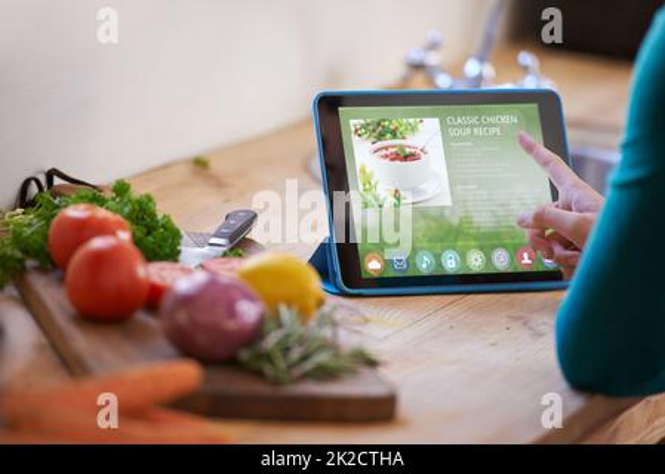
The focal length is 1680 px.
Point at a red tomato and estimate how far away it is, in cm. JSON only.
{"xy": [107, 279], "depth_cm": 141.6}
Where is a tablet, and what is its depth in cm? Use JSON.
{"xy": [436, 187], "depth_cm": 167.7}
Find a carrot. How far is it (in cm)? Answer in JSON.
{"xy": [125, 431], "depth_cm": 131.8}
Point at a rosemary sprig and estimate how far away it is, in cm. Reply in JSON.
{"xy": [302, 350], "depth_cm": 138.5}
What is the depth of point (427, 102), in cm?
171.4
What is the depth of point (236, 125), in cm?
209.8
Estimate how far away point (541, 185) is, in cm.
170.7
